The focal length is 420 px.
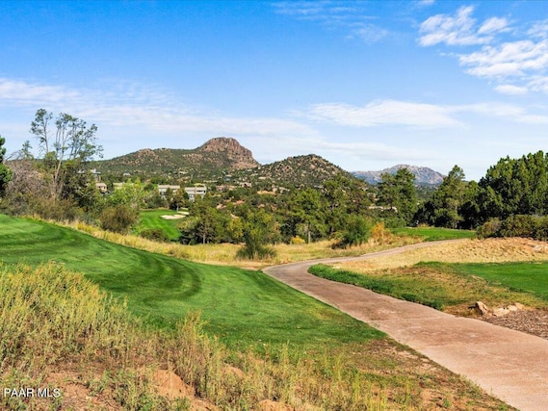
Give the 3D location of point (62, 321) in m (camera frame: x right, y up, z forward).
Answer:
(-3.14, -1.73, 6.21)

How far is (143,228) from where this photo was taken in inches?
2578

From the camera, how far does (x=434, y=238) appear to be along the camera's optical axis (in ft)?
160

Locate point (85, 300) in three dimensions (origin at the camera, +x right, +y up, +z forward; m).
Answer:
(-3.13, -1.58, 6.96)

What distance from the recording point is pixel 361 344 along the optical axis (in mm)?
10280

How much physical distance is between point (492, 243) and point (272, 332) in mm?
30893

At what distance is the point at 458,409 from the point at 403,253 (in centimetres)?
3239

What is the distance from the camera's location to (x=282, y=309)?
1390 cm

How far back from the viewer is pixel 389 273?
25.9 metres

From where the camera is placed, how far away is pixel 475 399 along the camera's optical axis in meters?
6.84

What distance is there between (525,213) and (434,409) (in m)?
58.9

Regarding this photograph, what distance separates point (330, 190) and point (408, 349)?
60.8 metres

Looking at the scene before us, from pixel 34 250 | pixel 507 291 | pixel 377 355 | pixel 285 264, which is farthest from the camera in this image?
pixel 285 264

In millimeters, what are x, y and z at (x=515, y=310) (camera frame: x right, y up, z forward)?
(8122, -3531, 14145)

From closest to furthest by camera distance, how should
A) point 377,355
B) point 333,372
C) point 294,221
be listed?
point 333,372, point 377,355, point 294,221

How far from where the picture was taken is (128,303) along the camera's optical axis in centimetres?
1029

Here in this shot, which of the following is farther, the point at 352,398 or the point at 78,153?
the point at 78,153

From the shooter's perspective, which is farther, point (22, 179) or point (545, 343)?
point (22, 179)

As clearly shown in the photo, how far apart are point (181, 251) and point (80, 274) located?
765 inches

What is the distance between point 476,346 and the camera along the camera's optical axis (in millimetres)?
10376

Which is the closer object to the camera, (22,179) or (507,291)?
(507,291)

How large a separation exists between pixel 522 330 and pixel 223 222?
66.1 m

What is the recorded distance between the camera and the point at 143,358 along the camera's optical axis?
6.03 metres
